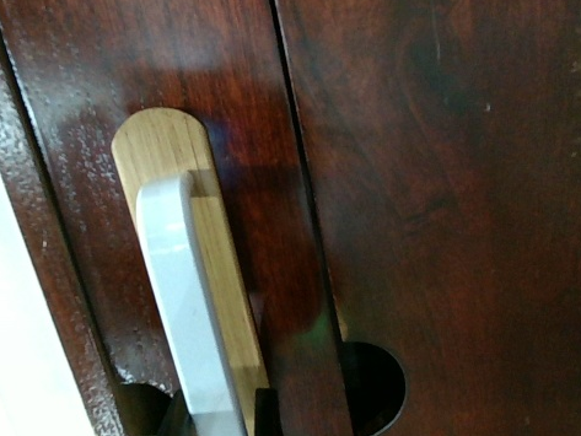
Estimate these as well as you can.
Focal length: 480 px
How much is the distance from the half-round cutout at (376,386) to pixel (377,204)? Answer in a sentence. It's about 6.7 centimeters.
Going by depth from the camera, is the white handle at (182,306) the nearer one relative to pixel (249,275)? Return a boolean. true
What's the camera's distance to pixel (205,54)? Tell me briefly. Estimated at 14.4 centimeters.
How much distance separates the camera from the half-round cutout at (376,386)? Tell me briefly. 17.3 centimeters.
Which is the far one, pixel (505,39) or pixel (487,366)? Answer in a sentence. Pixel (487,366) lies farther out.
camera to pixel (377,204) distance pls
Tell me briefly. About 15.9 centimeters from the camera.
